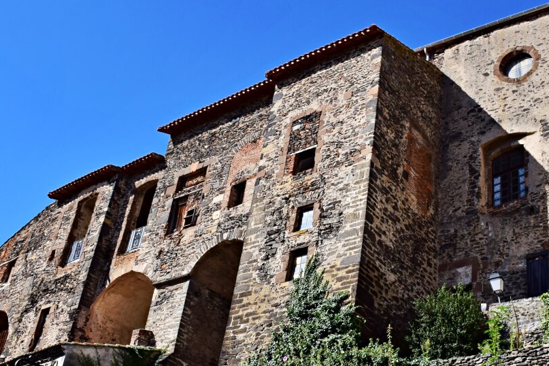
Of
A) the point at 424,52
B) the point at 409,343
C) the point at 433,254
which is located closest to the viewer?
the point at 409,343

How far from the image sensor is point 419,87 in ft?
71.4

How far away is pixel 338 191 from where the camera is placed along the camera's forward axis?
18.6 meters

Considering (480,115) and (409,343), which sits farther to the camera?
(480,115)

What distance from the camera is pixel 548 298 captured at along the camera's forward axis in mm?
15753

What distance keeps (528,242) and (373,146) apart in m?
4.26

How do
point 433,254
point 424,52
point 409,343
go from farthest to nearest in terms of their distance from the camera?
point 424,52
point 433,254
point 409,343

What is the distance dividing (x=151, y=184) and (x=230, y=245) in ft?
20.2

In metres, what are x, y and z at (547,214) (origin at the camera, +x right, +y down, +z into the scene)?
(6.40, 0.74, 18.24)

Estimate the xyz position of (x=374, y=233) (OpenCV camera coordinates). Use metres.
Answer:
(2.24, 1.13, 17.63)

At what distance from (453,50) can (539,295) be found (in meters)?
9.20

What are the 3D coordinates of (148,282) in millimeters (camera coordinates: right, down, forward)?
(-3849, 3070, 24659)

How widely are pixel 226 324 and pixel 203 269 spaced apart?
2.38 m

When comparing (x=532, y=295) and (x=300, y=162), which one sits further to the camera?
(x=300, y=162)

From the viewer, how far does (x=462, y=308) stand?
16244mm

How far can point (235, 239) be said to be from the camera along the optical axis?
70.6ft

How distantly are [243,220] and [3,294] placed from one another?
42.9ft

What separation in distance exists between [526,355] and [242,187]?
1073 cm

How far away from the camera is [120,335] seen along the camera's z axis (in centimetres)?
2532

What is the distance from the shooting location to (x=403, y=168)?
1969 centimetres

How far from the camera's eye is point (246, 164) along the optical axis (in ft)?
75.9

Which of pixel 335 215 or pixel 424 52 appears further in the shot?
pixel 424 52

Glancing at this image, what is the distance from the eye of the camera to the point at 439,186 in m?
20.7
